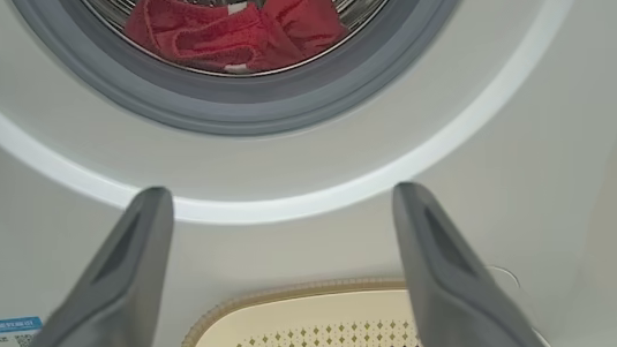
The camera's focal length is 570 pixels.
The picture puts the spot at <132, 16> at a depth of 45.9 cm.
Of the spot at <482, 178> and the spot at <496, 20>, the more distant from the viewpoint is the spot at <482, 178>.
As far as I can tell, the red clothes at <234, 30> are 46.0 cm from the camera.
Along the camera's viewing axis, the spot at <55, 220> is 42.2 cm out.
